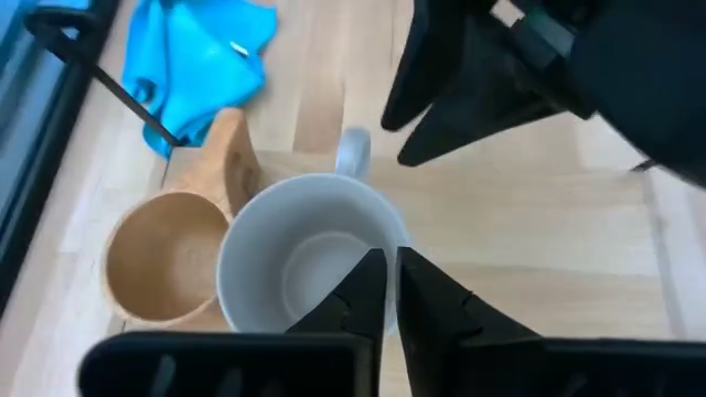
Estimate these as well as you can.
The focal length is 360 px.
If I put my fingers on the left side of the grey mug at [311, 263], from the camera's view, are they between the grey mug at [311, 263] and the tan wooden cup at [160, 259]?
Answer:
Yes
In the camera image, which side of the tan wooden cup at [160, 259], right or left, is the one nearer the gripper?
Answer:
Right
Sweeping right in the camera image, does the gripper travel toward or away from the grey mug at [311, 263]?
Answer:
Away from
